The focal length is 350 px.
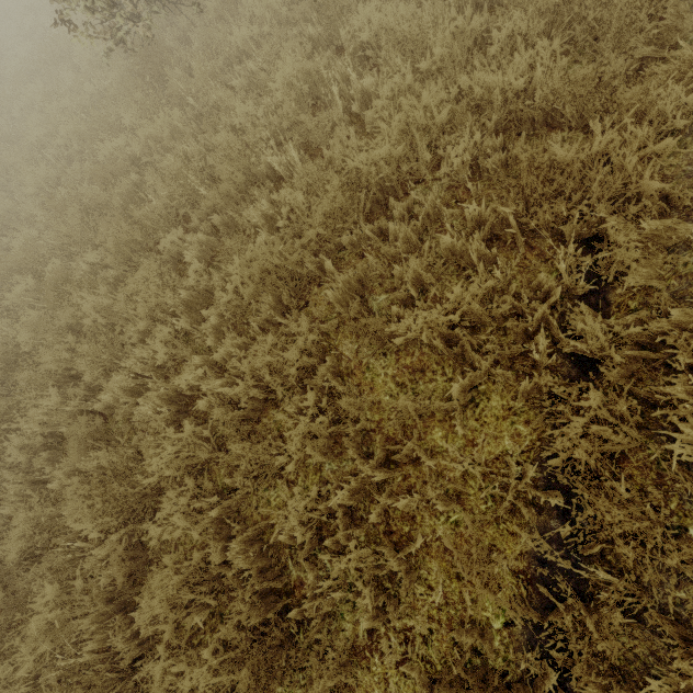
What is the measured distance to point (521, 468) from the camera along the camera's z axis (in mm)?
2482

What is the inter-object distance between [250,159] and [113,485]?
385 centimetres

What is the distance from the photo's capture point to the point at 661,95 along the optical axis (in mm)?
2462

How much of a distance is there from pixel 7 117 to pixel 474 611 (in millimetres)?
14389

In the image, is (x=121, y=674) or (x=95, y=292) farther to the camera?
(x=95, y=292)

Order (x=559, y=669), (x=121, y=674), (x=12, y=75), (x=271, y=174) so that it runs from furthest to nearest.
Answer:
(x=12, y=75) → (x=271, y=174) → (x=121, y=674) → (x=559, y=669)

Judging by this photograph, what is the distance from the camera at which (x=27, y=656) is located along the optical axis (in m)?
2.93

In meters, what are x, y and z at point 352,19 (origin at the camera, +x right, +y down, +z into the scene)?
(0.08, -4.15, 4.46)

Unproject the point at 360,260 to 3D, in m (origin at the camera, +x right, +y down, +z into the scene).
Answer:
(0.14, -0.89, 3.64)

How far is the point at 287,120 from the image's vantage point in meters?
4.31

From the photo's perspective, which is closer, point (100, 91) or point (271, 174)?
point (271, 174)

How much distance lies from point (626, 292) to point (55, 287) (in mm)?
6639

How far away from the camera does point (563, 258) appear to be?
2.77m

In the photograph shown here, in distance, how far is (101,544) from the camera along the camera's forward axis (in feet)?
12.0

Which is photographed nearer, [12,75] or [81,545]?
[81,545]

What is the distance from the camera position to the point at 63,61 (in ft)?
29.6

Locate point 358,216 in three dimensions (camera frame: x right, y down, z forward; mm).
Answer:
(119, -1342, 3624)

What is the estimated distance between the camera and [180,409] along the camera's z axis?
381cm

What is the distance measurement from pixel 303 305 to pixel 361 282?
2.45 feet

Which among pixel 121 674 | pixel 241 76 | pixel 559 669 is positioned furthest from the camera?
pixel 241 76

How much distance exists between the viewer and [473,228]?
10.2 feet

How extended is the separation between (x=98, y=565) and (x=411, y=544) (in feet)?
10.3

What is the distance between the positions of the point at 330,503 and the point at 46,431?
405 cm
